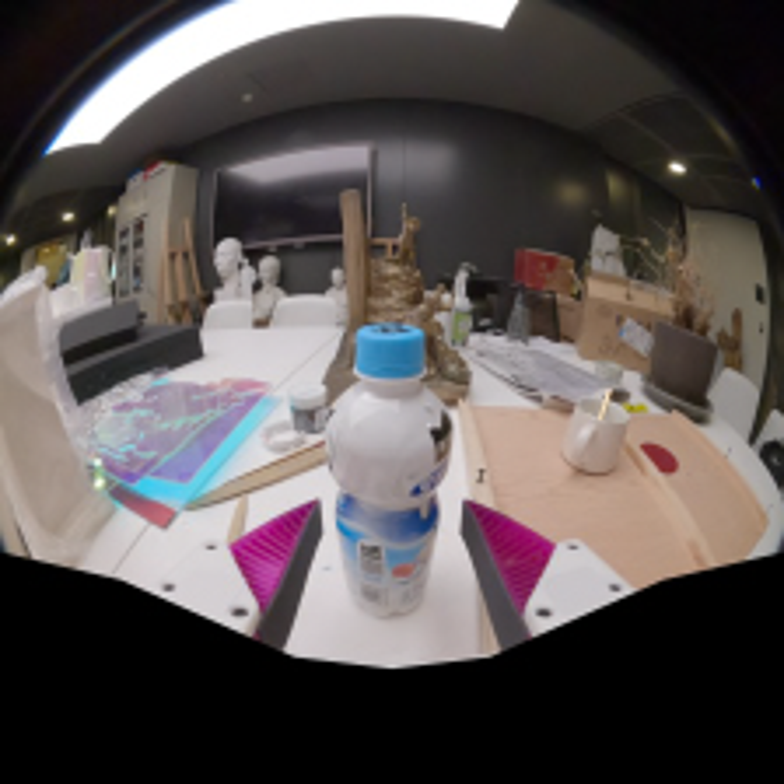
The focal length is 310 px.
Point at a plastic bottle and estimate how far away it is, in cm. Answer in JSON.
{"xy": [386, 435], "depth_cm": 12.1}
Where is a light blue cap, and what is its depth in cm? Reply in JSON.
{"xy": [383, 348], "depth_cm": 11.8}
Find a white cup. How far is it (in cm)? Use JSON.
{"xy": [593, 446], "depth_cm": 32.2}
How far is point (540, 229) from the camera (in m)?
2.162
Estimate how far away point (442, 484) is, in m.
0.338
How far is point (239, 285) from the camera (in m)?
2.145
